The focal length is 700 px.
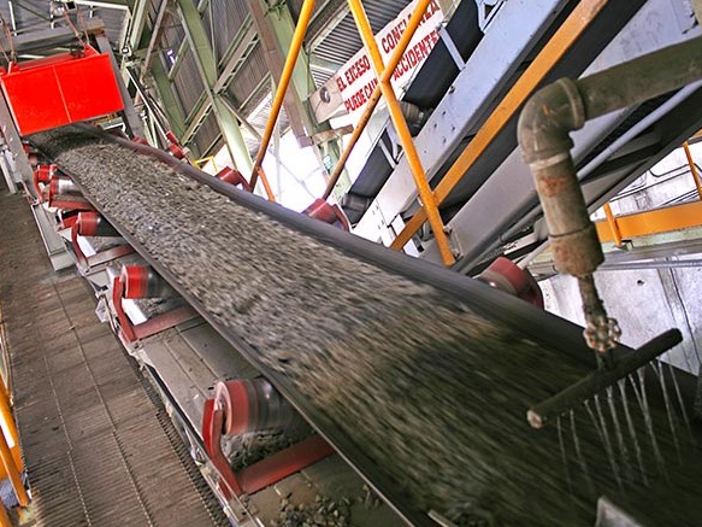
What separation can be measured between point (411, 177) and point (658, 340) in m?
2.30

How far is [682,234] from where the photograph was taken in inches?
194

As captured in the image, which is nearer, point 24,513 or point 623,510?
point 623,510

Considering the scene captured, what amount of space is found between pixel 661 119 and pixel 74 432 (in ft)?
9.05

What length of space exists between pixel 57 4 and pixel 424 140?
13.9 ft

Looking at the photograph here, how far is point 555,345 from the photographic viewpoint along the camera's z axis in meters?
1.71

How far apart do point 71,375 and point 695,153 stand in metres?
7.39

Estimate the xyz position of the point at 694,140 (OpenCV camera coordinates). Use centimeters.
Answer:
(304, -109, 619)

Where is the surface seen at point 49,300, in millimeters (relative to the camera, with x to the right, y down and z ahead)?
(-2055, 255, 4839)

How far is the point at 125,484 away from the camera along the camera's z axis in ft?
8.39

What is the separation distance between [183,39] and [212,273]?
38.3 feet

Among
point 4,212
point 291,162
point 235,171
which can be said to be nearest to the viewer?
point 235,171

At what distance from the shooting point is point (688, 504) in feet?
3.75

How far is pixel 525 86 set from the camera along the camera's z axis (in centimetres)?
243

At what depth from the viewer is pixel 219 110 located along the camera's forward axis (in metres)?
11.4

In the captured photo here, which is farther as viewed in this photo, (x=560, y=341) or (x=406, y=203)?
(x=406, y=203)

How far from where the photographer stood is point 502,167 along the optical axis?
2761mm

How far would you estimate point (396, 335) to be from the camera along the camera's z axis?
1.89 m

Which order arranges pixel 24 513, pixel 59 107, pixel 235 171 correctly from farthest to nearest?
pixel 59 107
pixel 235 171
pixel 24 513

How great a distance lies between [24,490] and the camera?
275 centimetres

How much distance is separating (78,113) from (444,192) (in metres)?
3.67

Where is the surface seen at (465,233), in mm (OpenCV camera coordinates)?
(510, -134, 3133)

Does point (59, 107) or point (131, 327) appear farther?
point (59, 107)
